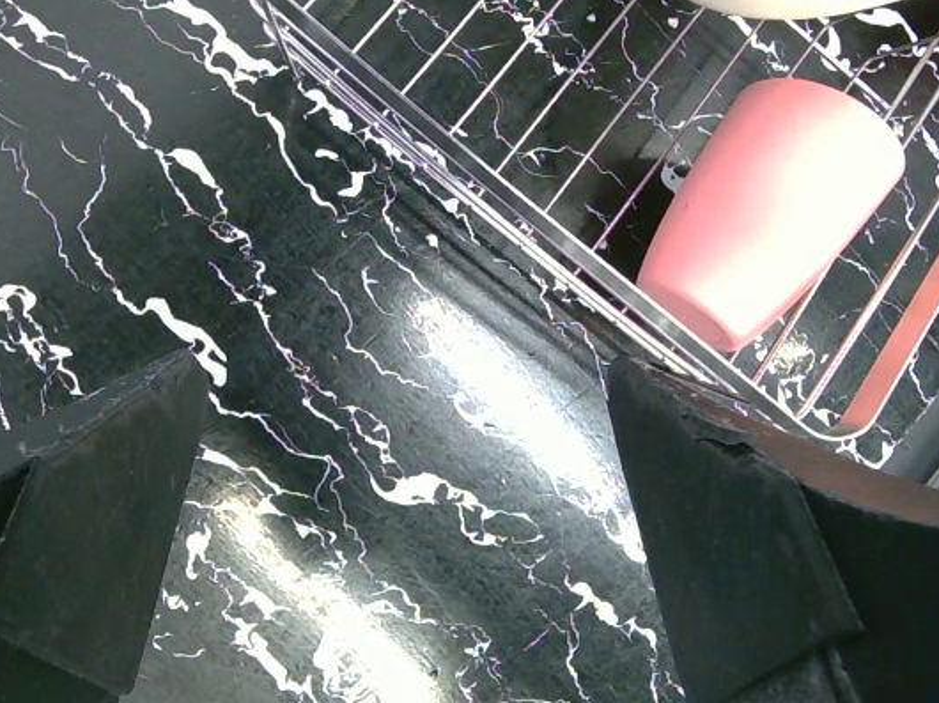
**Question:** From end to end, how long is the pink tumbler at pixel column 799, row 162? I need it in cm. Roughly is fine.
**Answer:** 11

**Question:** gripper aperture needed for the pink tumbler at pixel column 799, row 162? I need it in cm. Roughly is fine.
**Answer:** 7

**Question:** What distance separates the pink tumbler at pixel column 799, row 162 from the camera? I need it in cm. Roughly is fine.
**Answer:** 28

